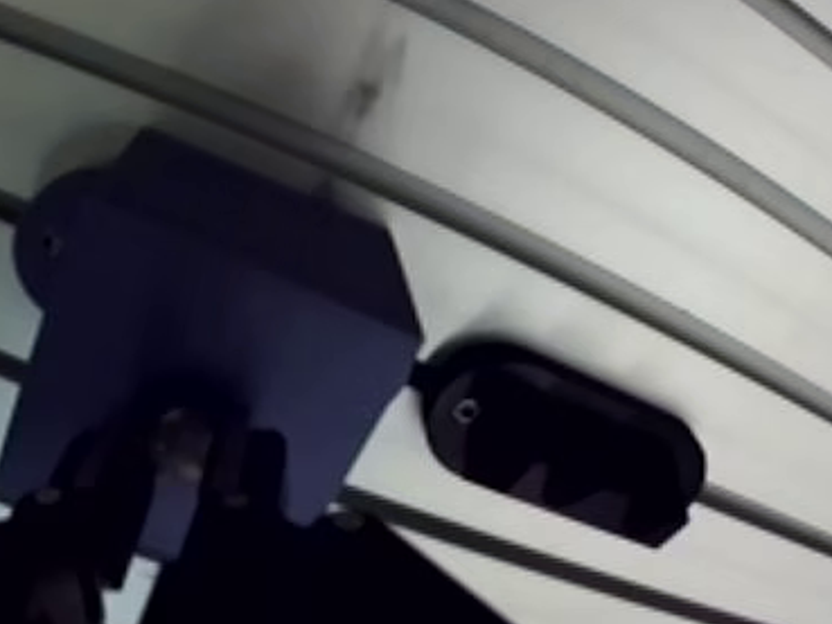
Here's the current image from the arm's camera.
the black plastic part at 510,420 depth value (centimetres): 24.7
